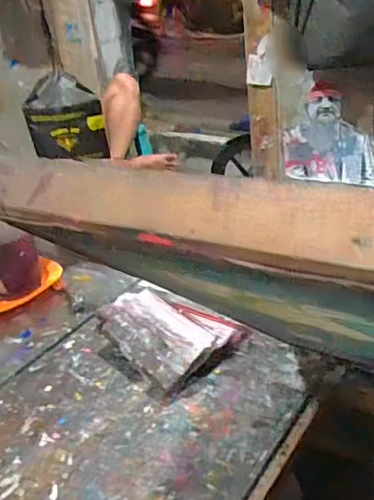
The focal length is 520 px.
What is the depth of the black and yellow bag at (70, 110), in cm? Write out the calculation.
Edge pixels: (63, 71), (63, 158)
Actual size ≈ 16.7 cm
Size in pixels = 158 − 71 = 87 px
Depth = focal length × actual size / size in pixels = 520 × 16.7 / 87 = 99.8 cm
